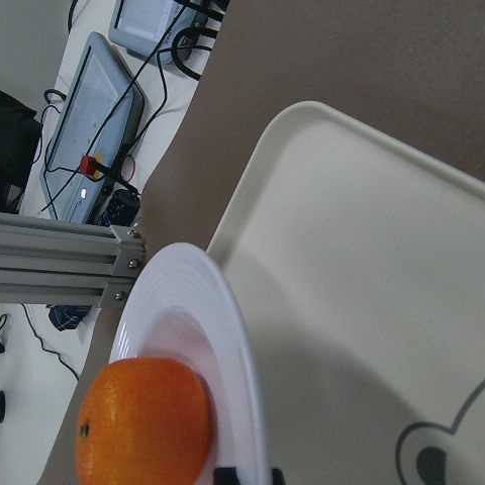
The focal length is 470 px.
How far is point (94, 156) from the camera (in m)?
0.703
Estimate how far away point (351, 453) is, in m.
0.219
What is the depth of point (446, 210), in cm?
19.7
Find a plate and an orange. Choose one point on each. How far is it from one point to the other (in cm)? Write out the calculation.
Plate: at (182, 315), depth ~ 21.9 cm
Orange: at (143, 418), depth ~ 17.8 cm
Offset in the image plane ~ 3.5 cm
Depth offset = 21.9 - 17.8 = 4.1 cm
Distance = sqrt(offset in the image plane**2 + depth offset**2) = sqrt(3.5**2 + 4.1**2) = 5.4 cm
